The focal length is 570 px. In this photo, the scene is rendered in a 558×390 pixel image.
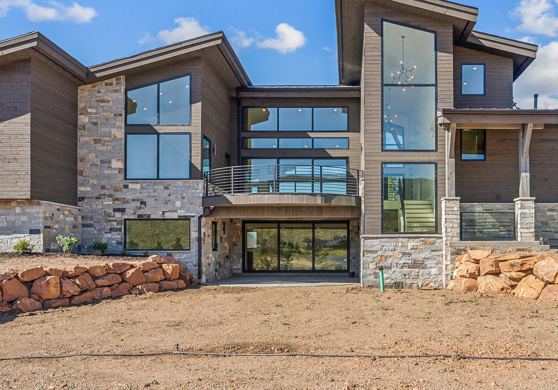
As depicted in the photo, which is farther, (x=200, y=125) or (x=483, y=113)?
(x=200, y=125)

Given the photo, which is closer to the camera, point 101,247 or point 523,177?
point 523,177

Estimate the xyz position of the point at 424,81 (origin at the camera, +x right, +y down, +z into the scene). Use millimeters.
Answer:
(4310, -3352, 16163)

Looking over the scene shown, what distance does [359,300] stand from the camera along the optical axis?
13847mm

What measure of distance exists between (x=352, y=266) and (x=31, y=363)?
544 inches

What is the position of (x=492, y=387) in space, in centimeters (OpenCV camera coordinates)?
(260, 234, 683)

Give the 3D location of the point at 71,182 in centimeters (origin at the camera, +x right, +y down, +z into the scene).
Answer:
(-627, -42, 1830)

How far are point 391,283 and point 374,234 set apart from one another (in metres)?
1.45

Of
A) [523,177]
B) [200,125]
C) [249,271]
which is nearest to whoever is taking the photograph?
[523,177]

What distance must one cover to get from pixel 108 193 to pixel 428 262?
10.1 metres

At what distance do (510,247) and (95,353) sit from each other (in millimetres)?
10178

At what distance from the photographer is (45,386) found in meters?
7.66

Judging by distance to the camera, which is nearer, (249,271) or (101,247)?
(101,247)

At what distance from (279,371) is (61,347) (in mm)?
3809

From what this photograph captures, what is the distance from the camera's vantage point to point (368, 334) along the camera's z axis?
9.95 m

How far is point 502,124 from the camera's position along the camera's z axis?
1552 centimetres

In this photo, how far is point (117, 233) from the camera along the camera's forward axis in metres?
18.5

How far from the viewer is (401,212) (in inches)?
638

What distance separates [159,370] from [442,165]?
34.6 feet

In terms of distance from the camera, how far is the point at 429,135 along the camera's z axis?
1614 centimetres

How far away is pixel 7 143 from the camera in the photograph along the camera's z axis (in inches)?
646

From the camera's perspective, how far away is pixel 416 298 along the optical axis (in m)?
13.9

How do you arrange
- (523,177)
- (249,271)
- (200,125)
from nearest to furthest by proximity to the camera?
1. (523,177)
2. (200,125)
3. (249,271)
